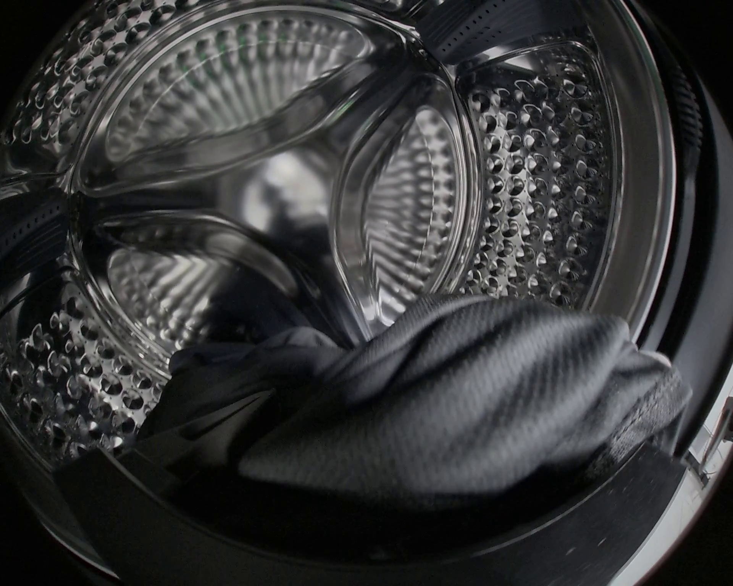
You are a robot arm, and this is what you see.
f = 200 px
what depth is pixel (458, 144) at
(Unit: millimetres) About 212 millimetres
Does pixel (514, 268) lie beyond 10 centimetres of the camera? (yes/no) Yes
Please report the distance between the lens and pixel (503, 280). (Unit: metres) About 0.235 metres
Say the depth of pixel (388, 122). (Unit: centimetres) About 15.8 centimetres
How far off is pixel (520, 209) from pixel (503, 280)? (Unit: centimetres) About 9.5 centimetres
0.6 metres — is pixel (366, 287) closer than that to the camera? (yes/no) Yes
